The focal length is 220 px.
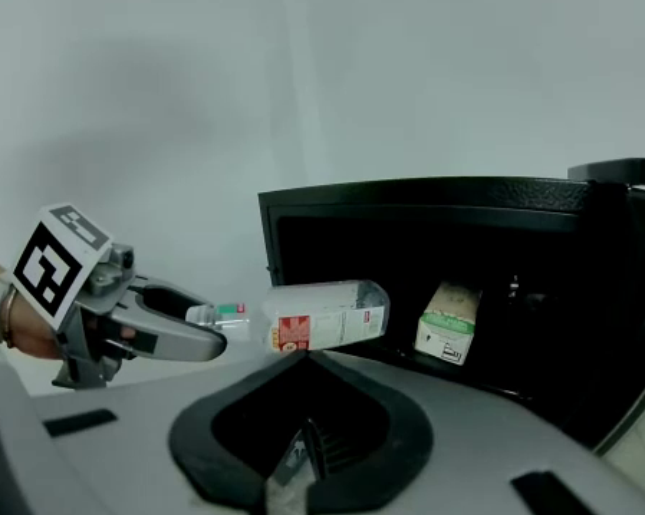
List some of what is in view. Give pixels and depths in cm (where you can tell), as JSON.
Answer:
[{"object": "bottle", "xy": [325, 314]}, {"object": "small green-and-white carton", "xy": [444, 324], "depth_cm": 19.4}]

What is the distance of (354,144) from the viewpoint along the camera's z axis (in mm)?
536

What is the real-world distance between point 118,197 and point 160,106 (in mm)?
255

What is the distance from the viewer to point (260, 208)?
0.294 metres

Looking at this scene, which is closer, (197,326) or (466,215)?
(466,215)

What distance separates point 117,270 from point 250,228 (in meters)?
0.520

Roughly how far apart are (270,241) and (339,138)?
424 millimetres

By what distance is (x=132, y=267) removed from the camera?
172 mm

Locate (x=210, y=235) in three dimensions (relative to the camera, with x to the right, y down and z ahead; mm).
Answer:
(-317, -59, 564)

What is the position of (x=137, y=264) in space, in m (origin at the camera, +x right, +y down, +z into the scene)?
(-0.458, 0.023, 0.432)

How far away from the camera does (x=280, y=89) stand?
21.66 inches

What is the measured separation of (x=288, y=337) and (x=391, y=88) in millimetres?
559

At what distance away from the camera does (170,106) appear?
40.9 cm

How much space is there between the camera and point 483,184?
124 millimetres

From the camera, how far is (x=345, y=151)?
56.0 centimetres

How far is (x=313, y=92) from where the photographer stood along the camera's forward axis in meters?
0.538

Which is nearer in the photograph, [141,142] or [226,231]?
[141,142]

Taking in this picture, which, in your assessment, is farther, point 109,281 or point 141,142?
point 141,142
